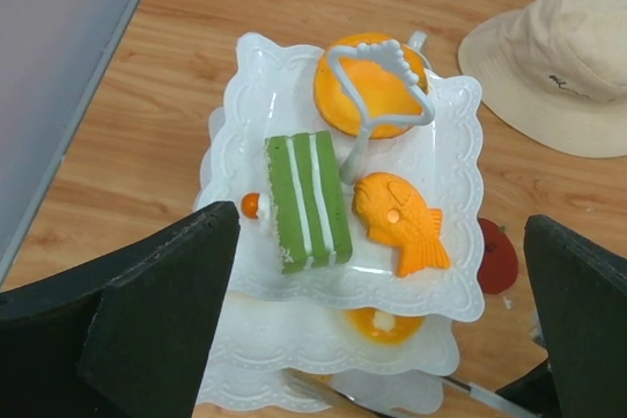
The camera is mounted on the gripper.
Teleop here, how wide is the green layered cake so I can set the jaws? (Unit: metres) 0.034 m.
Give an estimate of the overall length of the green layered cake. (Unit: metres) 0.065 m.
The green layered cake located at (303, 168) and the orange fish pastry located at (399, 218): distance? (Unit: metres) 0.054 m.
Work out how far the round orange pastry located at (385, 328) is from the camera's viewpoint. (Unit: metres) 0.335 m.
